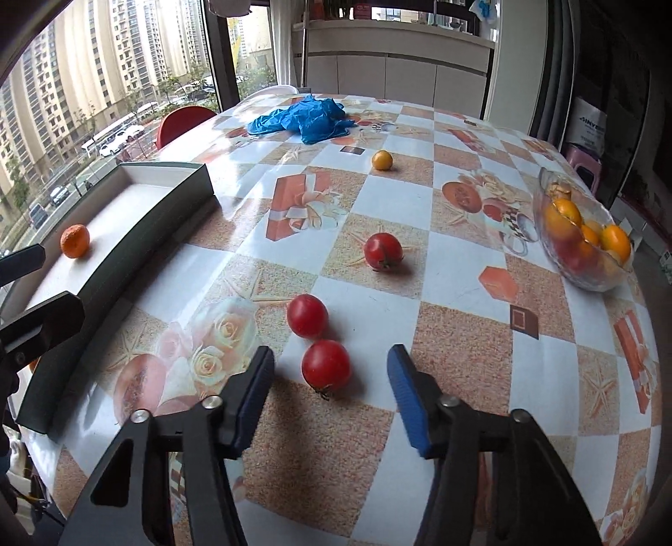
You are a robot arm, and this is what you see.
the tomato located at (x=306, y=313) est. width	2.2 cm.
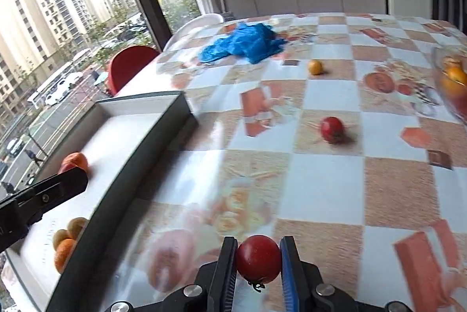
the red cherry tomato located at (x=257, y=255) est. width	2.3 cm.
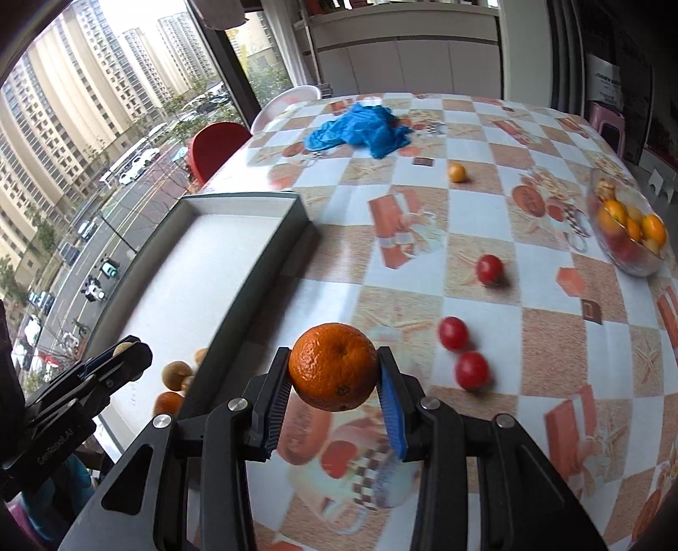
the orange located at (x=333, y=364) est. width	3.6 cm.
